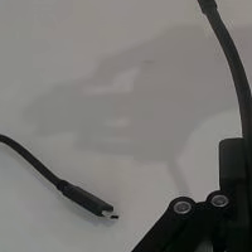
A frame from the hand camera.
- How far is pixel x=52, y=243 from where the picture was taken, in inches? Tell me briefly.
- The camera is separated from pixel x=52, y=243 by 11.1 inches.
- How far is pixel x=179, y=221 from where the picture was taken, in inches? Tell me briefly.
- The camera is separated from pixel x=179, y=221 by 5.7 inches.
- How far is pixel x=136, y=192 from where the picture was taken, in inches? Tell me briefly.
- The camera is separated from pixel x=136, y=192 by 10.9 inches.
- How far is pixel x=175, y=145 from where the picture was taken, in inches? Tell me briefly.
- The camera is separated from pixel x=175, y=145 by 11.2 inches.
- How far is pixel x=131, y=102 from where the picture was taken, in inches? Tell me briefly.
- The camera is separated from pixel x=131, y=102 by 12.5 inches.
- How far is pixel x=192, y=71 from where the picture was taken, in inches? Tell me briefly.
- The camera is separated from pixel x=192, y=71 by 12.3 inches.
